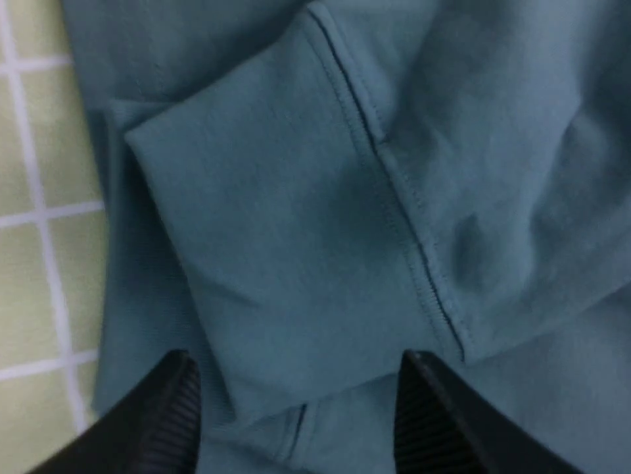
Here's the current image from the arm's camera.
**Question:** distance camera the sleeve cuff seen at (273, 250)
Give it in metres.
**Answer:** 0.157 m

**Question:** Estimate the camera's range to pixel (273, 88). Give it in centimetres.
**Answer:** 15.7 cm

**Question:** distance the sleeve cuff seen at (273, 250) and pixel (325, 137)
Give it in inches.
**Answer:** 1.3 in

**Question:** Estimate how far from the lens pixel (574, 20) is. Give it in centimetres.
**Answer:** 16.7 cm

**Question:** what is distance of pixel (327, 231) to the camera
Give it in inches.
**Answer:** 6.3 in

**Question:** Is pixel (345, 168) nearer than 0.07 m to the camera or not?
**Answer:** No

